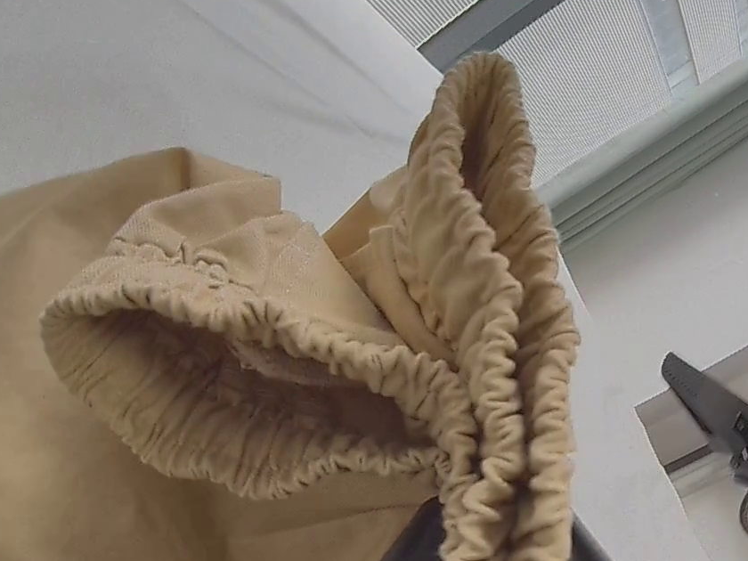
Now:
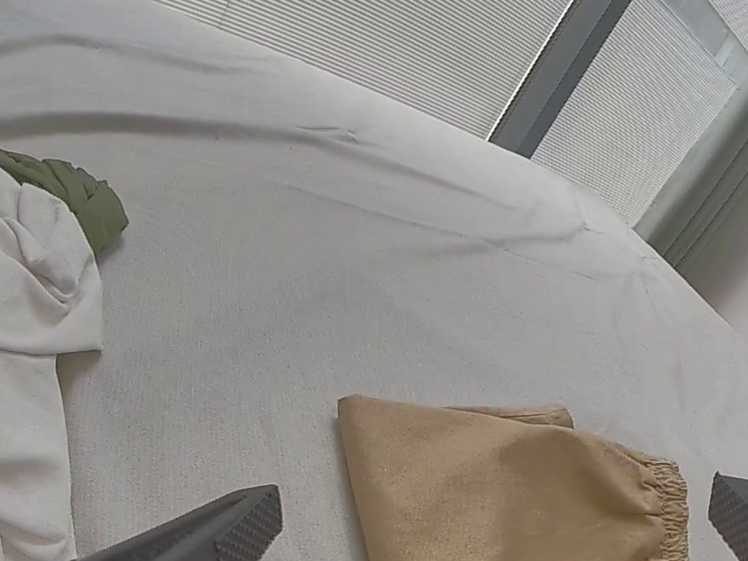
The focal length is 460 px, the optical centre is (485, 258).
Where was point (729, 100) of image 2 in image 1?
[664, 109]
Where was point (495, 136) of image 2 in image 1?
[423, 47]
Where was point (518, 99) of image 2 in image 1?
[458, 22]
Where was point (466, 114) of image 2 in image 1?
[404, 17]
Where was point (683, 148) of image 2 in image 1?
[602, 137]
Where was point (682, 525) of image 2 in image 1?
[459, 531]
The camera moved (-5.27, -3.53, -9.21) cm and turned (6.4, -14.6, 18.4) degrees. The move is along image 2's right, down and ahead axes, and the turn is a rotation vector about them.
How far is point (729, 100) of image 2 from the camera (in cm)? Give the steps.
In image 1: (664, 109)
Lens distortion: too large to triangulate
Estimated depth ≈ 162.0 cm
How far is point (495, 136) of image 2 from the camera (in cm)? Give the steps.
In image 1: (423, 47)
Lens distortion: too large to triangulate
Estimated depth ≈ 148.3 cm
